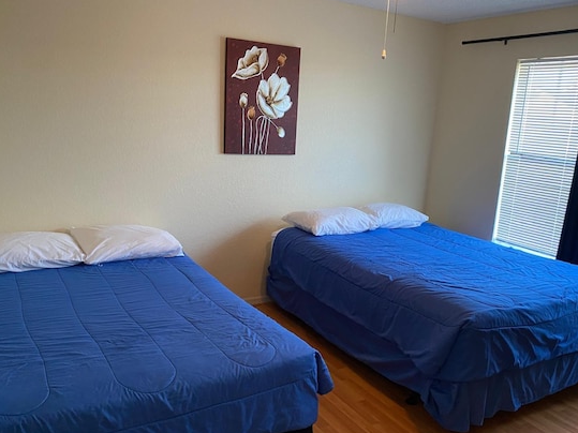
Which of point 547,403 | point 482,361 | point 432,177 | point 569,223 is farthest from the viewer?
point 432,177

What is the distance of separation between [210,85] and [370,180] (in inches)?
64.7

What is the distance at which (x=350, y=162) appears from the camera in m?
4.16

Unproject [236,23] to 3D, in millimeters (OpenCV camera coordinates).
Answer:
(-368, -1360, 3466)

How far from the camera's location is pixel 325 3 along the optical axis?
3.77m

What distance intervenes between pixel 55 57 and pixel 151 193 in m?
1.00

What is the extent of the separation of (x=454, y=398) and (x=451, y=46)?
3.27 meters

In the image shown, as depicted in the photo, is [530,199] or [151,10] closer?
[151,10]

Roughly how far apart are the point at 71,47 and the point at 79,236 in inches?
44.8

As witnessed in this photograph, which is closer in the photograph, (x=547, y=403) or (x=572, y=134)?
(x=547, y=403)

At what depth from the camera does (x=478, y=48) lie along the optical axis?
4.15m

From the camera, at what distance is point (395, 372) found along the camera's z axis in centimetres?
268

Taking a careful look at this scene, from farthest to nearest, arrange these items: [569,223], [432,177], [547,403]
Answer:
[432,177] → [569,223] → [547,403]

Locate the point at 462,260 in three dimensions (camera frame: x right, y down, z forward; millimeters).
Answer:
(1154, 296, 3205)

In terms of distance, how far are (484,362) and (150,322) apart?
5.09 ft

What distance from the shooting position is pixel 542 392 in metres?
2.57

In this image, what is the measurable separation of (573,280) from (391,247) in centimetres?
114

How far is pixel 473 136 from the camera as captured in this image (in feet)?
13.9

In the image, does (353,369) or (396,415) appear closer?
(396,415)

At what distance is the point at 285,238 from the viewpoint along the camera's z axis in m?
3.67

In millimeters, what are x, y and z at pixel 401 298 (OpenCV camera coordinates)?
(613, 447, 2634)

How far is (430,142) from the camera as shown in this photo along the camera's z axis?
461 centimetres

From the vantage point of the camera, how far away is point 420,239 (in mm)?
3739
